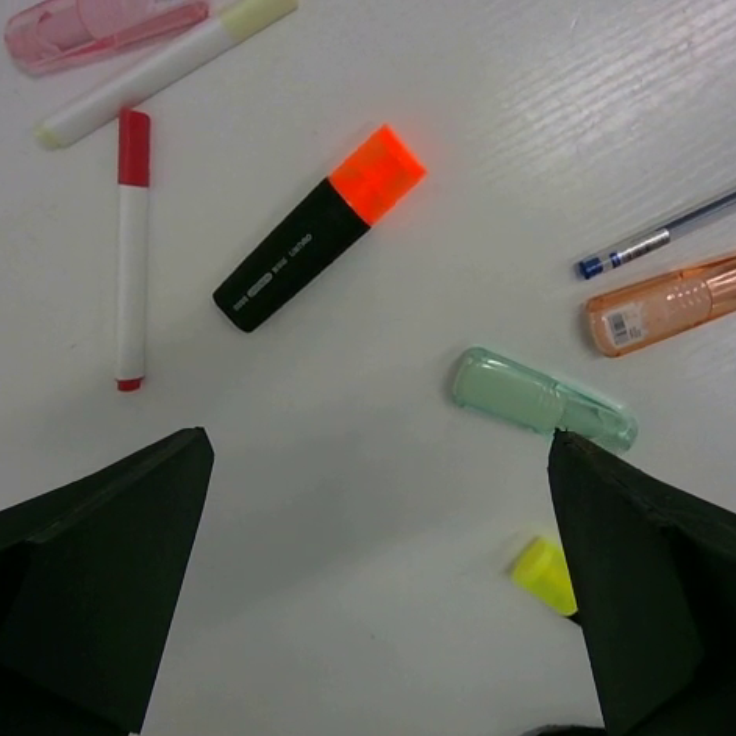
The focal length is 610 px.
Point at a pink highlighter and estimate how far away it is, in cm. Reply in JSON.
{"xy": [74, 28], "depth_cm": 24.2}
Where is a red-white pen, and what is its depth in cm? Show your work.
Position in the image: (136, 125)
Opposite edges: (130, 391), (135, 111)
Size in the image = √((135 - 130)² + (391 - 111)²) = 280 px
Real size ≈ 12.2 cm
Depth = focal length × real size / size in the image = 610 × 12.2 / 280 = 26.6 cm
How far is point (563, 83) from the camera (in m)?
0.243
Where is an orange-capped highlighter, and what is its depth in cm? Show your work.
Position in the image: (647, 313)
Opposite edges: (683, 269), (701, 324)
Size in the image = √((701 - 683)² + (324 - 269)²) = 58 px
Real size ≈ 2.4 cm
Depth = focal length × real size / size in the image = 610 × 2.4 / 58 = 25.2 cm
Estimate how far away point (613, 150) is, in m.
0.248
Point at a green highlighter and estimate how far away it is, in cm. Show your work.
Position in the image: (494, 385)
Opposite edges: (458, 372), (636, 435)
Size in the image = √((636 - 458)² + (435 - 372)²) = 189 px
Real size ≈ 8.6 cm
Depth = focal length × real size / size in the image = 610 × 8.6 / 189 = 27.8 cm
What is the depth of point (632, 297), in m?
0.254
